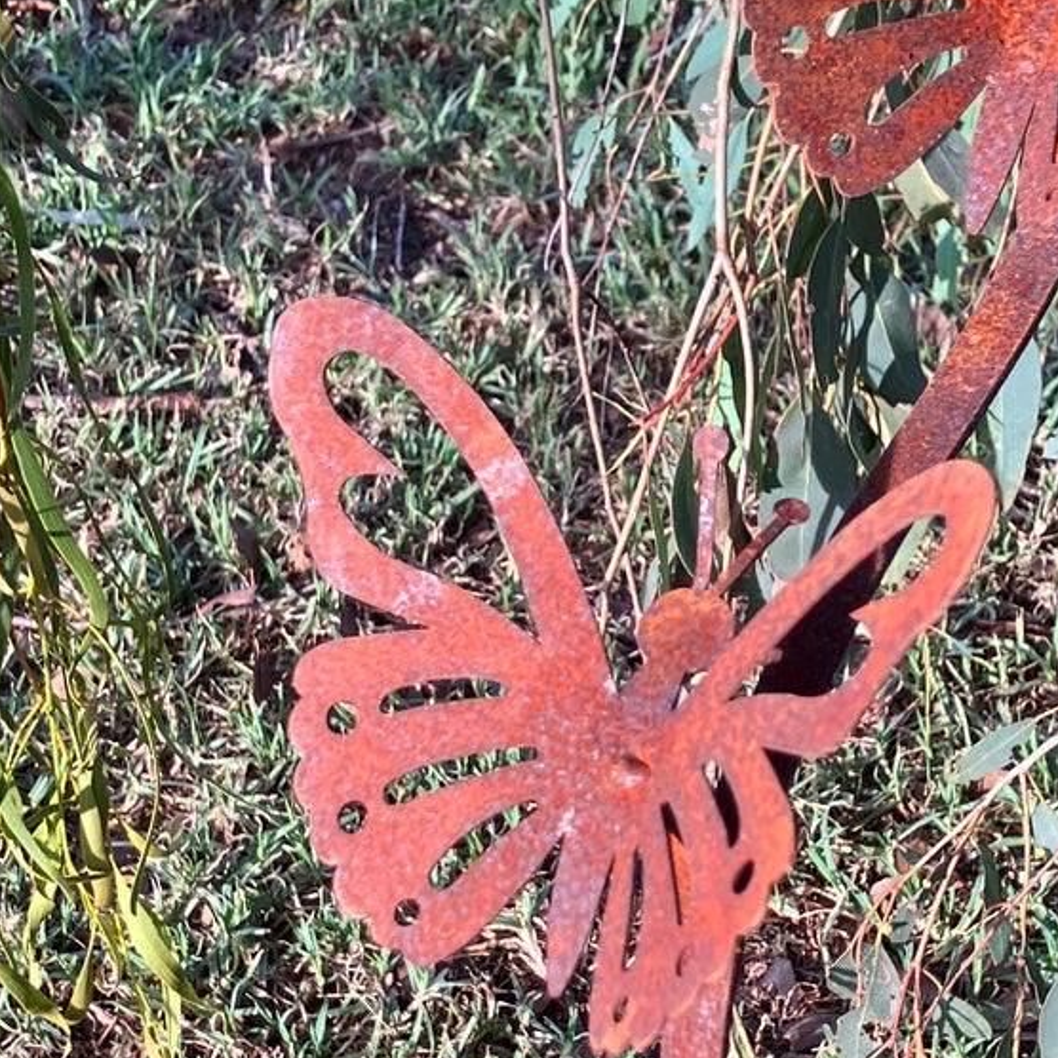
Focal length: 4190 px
For a two-finger grasp, how wide is the metal butterfly at x=552, y=706 (mm)? Just the number.
Answer: 181
Give the depth of the metal butterfly at x=552, y=706 relative to the camera. Report lengths in mm. Just the number.
Answer: 1056
